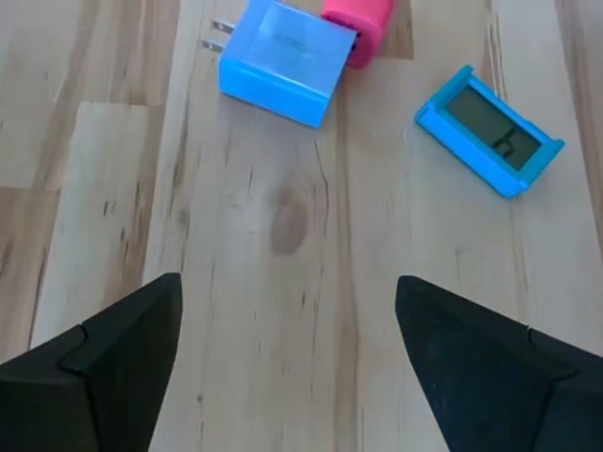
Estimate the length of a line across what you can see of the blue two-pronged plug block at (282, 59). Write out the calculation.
Real size ≈ 5.4 cm
Edge pixels: (229, 39), (337, 80)
Size in the image = √((337 − 229)² + (80 − 39)²) = 116 px
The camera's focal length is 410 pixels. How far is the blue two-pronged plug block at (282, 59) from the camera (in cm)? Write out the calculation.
Depth = focal length × real size / size in the image = 410 × 5.4 / 116 = 19.1 cm
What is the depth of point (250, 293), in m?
0.185
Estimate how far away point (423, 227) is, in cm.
19.8
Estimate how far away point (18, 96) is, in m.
0.206
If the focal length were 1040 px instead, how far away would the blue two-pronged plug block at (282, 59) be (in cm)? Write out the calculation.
Depth = focal length × real size / size in the image = 1040 × 5.4 / 116 = 48.4 cm
